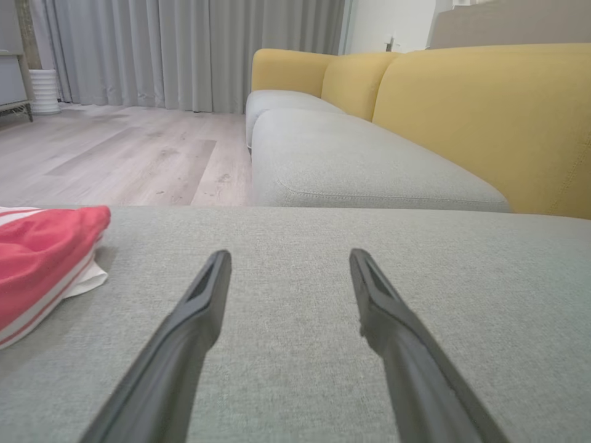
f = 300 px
What's the spatial distance between the yellow backrest at pixel <510, 123> and the spot at <63, 199>?
Approximately 1.54 m.
What's the spatial distance between the spot at <106, 81> and the spot at <389, 427>?
Approximately 3.97 m.
What's the spatial distance between the spot at <233, 128> and the spot at <358, 390>?
Approximately 2.79 m.
What's the spatial distance between the spot at <45, 141> and the spot at <134, 200>?
Approximately 1.17 m.
